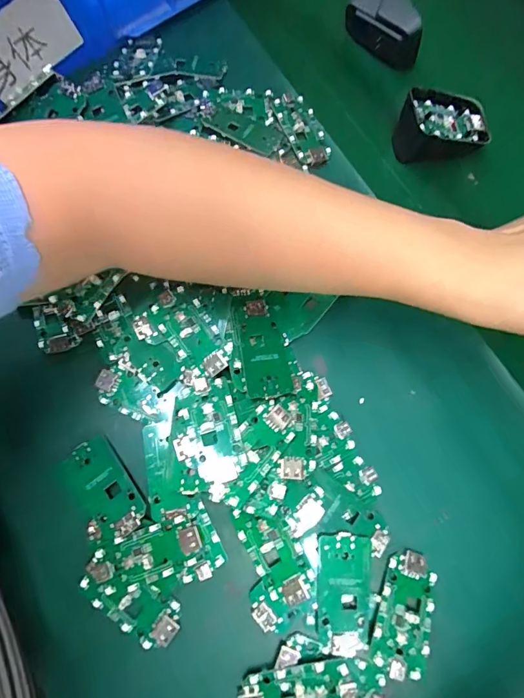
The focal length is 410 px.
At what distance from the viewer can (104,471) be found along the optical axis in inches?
9.98

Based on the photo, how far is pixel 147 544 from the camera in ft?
0.798

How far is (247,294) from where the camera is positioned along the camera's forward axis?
0.274m

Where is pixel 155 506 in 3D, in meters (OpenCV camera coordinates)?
(-0.066, 0.096, 0.249)

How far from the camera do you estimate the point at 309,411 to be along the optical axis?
26.0cm

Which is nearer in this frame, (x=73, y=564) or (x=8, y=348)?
(x=73, y=564)

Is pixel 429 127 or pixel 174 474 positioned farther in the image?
pixel 429 127

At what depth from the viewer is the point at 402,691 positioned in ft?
0.853

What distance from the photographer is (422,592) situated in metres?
0.242

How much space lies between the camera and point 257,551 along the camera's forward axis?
24.7 cm

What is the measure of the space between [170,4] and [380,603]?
464 mm

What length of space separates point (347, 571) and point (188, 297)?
0.194 meters

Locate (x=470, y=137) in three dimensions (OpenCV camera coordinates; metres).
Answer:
(0.161, -0.164, 0.313)

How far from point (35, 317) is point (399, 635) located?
30.4 centimetres

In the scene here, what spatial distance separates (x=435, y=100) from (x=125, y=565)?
0.391 metres

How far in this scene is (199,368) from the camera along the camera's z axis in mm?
260

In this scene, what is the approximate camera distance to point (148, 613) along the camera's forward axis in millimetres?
240

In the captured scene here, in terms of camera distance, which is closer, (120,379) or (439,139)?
(120,379)

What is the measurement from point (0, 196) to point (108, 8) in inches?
9.94

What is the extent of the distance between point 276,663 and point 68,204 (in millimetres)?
269

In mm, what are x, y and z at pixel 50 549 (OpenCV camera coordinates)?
(-127, 120, 244)
